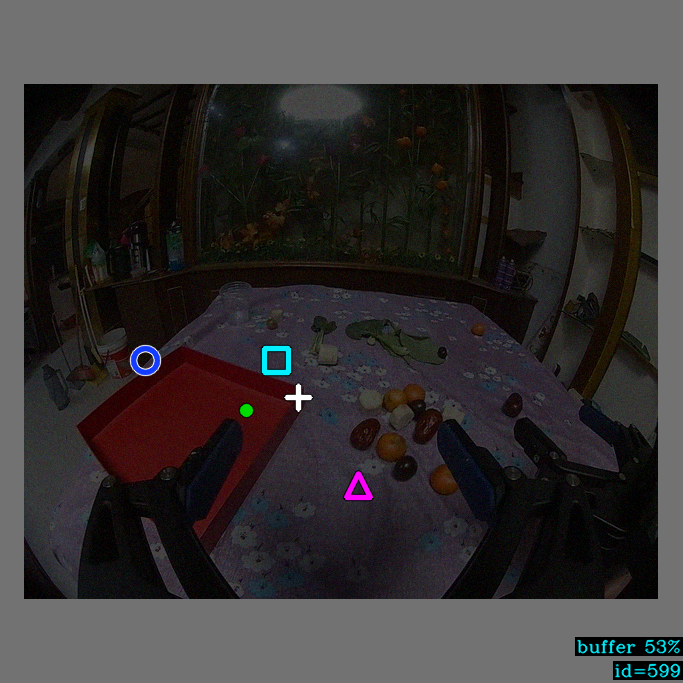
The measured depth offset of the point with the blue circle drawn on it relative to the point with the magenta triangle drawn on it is 114 cm.
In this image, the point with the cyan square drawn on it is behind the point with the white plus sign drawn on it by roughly 12 cm.
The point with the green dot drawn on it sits 30 cm from the camera.
